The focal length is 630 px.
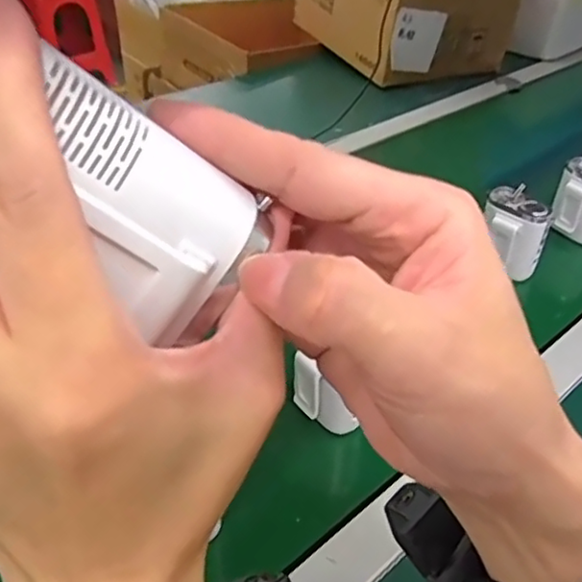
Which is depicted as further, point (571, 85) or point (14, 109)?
point (571, 85)

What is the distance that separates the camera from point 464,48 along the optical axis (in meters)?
1.131

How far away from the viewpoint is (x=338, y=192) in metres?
0.173

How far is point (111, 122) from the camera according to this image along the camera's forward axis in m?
0.152

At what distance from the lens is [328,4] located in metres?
1.207

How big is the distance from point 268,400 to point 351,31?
1.117 m

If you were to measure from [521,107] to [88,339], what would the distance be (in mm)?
1262

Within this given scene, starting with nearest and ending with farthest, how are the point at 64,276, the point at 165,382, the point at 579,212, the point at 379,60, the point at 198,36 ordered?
the point at 64,276
the point at 165,382
the point at 579,212
the point at 379,60
the point at 198,36

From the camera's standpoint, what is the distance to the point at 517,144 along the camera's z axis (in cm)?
125.4

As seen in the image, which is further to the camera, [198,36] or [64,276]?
[198,36]

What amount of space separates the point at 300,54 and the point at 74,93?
1115 mm

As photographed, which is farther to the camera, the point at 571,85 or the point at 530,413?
the point at 571,85

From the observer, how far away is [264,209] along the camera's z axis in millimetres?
183

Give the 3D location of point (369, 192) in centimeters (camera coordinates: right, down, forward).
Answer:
(2.1, -2.7, 17.3)

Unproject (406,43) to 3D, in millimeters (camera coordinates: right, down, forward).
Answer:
(195, -415, 1077)

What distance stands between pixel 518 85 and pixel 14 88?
1.208 meters

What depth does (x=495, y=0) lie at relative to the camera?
108.8 centimetres

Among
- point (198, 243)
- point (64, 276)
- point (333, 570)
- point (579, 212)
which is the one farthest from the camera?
point (579, 212)

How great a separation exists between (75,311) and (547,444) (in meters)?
0.133

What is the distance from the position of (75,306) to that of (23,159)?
0.096 feet

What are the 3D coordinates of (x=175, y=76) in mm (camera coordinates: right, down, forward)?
(-245, -453, 1360)

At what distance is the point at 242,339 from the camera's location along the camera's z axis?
0.168 meters

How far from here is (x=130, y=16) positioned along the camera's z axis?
148.3 centimetres
